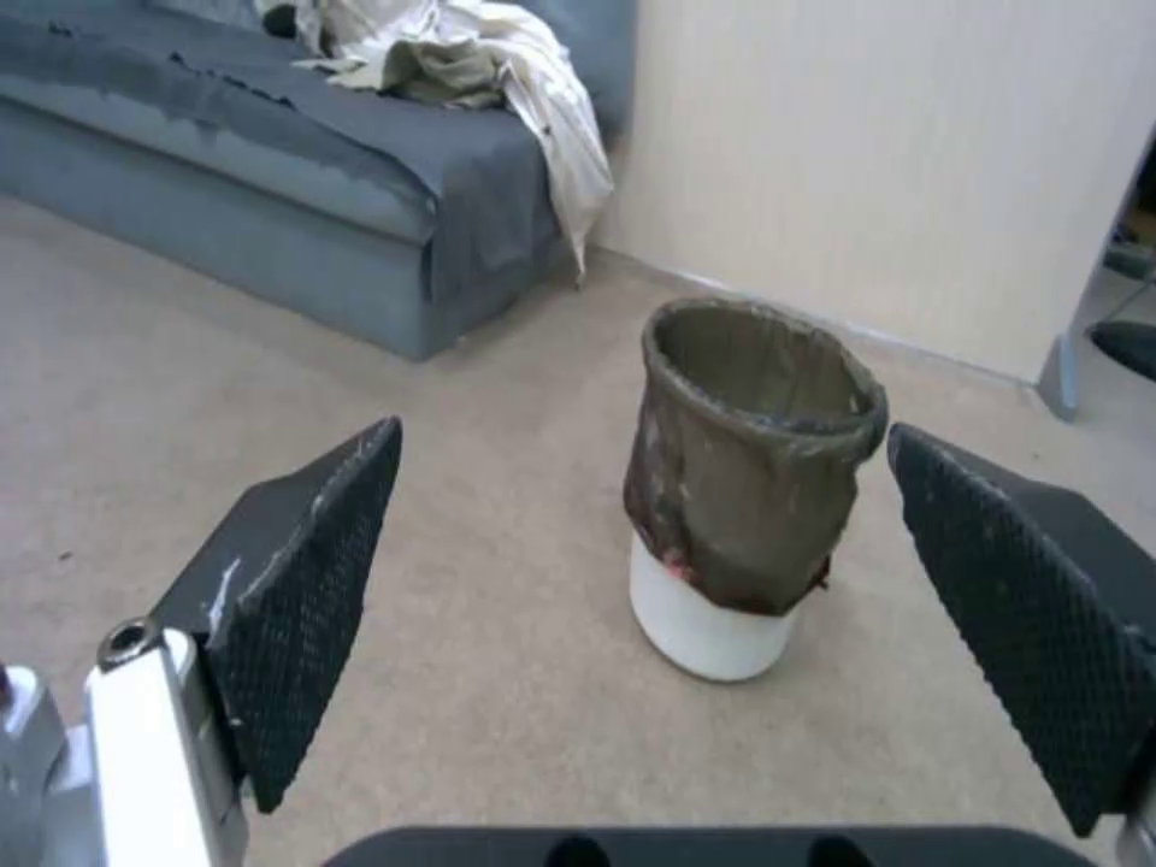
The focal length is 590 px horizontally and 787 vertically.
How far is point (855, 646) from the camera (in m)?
0.678
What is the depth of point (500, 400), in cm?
95.8
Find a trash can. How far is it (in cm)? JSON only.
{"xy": [760, 419], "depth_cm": 49.1}
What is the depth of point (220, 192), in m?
1.036
